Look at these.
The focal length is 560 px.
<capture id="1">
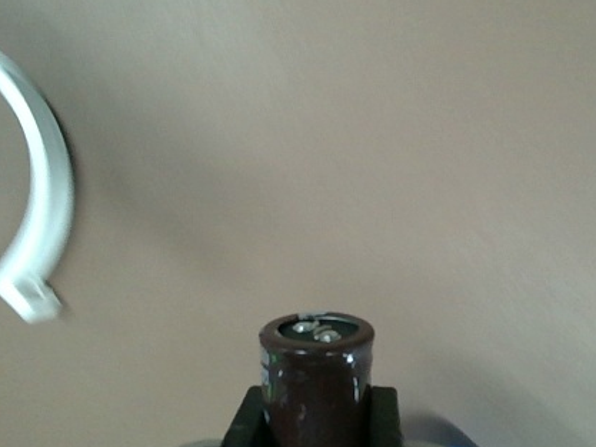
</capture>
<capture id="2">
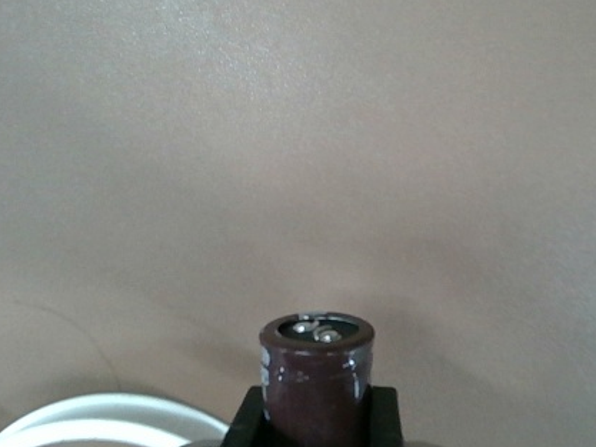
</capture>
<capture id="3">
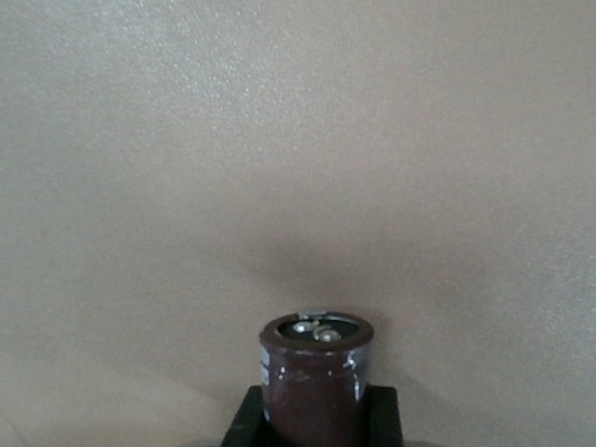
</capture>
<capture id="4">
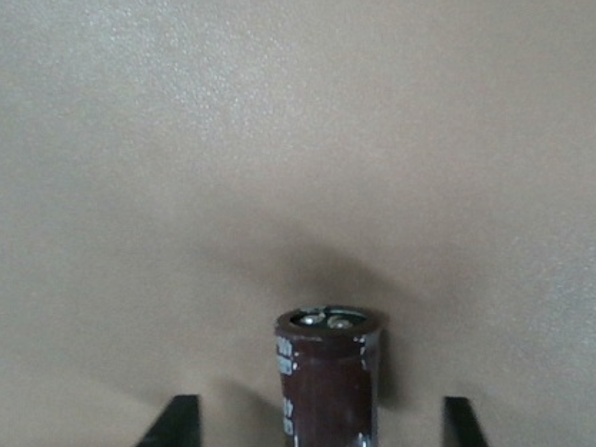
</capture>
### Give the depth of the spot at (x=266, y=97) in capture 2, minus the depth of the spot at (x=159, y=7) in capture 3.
41 mm

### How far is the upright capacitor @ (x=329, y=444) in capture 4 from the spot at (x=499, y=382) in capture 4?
59 mm

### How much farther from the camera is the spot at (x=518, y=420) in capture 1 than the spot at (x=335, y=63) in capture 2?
112 mm

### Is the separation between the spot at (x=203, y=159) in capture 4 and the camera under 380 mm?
yes

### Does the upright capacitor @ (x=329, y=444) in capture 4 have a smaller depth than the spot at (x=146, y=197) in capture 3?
yes

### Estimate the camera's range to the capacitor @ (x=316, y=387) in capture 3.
127 mm

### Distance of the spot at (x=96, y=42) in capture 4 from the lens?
166 mm

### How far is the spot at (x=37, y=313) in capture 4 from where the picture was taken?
178 mm

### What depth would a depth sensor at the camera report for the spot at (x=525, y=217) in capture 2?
200 mm

